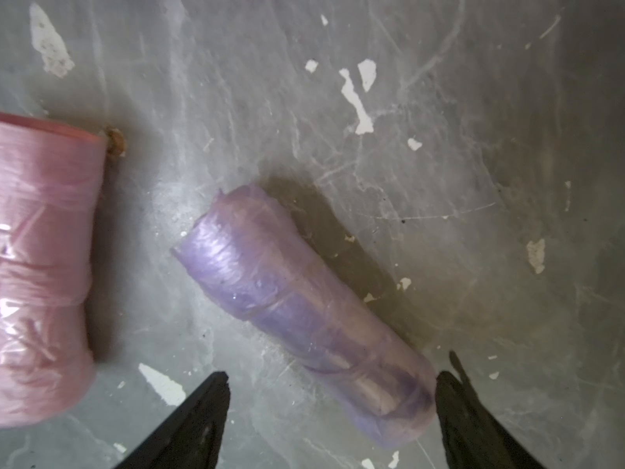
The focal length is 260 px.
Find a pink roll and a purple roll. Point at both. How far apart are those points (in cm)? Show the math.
Pink roll: at (18, 264), depth ~ 8.5 cm
Purple roll: at (291, 292), depth ~ 9.0 cm
Difference in the image plane ~ 8.9 cm
Depth difference = 9.0 - 8.5 = 0.5 cm
Straight-line distance = sqrt(difference in the image plane**2 + depth difference**2) = sqrt(8.9**2 + 0.5**2) = 8.9 cm
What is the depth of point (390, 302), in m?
0.123
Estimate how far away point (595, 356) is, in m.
0.130
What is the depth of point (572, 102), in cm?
10.6
